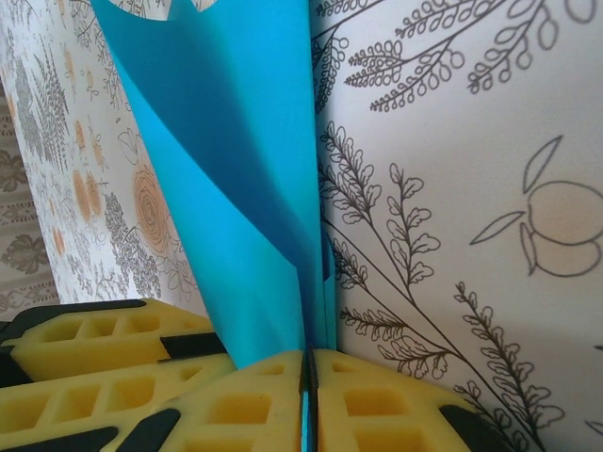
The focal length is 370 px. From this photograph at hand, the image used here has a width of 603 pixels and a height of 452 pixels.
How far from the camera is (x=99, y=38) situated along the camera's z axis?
0.17m

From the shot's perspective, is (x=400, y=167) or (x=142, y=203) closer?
(x=400, y=167)

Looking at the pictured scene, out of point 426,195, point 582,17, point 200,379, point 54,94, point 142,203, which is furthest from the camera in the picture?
point 54,94

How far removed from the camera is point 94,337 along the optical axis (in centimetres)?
11.4

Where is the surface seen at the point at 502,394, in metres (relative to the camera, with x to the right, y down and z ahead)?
(0.033, 0.028, 0.061)

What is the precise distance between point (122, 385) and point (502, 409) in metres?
0.09

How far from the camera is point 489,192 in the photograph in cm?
5.6

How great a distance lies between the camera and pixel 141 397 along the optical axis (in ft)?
0.31

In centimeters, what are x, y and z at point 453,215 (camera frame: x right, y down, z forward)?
(2.5, -0.2, 6.1)

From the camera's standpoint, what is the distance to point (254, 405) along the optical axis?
0.230ft

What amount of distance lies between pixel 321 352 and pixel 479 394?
0.03 meters

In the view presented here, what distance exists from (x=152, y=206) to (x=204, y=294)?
7.8 cm

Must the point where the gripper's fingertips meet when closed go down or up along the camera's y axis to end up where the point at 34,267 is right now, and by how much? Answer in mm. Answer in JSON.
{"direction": "down", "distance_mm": 38}

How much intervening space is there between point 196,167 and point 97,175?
175 millimetres

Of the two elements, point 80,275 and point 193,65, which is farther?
point 80,275

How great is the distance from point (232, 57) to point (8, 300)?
2.395 feet

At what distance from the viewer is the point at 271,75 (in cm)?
7.9

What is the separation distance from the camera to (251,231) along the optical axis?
8.7 cm

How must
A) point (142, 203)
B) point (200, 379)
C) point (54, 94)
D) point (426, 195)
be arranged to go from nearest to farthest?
point (426, 195)
point (200, 379)
point (142, 203)
point (54, 94)

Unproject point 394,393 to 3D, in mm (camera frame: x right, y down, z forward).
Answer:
(17, 32, 70)

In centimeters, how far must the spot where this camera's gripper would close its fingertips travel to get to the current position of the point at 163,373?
3.8

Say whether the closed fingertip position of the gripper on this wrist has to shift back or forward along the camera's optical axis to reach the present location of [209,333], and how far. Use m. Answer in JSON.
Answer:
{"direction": "forward", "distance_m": 0.023}

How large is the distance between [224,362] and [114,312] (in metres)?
0.05

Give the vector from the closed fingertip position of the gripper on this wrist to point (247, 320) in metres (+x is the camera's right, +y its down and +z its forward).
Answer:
(-0.016, -0.011, 0.004)

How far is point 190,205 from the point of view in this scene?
0.10 m

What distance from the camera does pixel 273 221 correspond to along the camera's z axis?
0.09 m

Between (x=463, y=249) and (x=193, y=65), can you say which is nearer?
(x=463, y=249)
